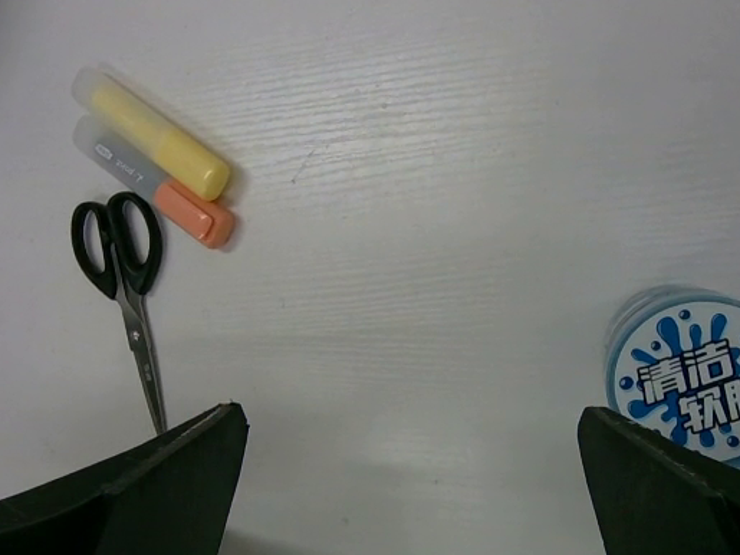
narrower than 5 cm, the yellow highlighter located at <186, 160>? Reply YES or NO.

YES

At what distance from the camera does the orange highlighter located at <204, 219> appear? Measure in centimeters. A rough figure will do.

31

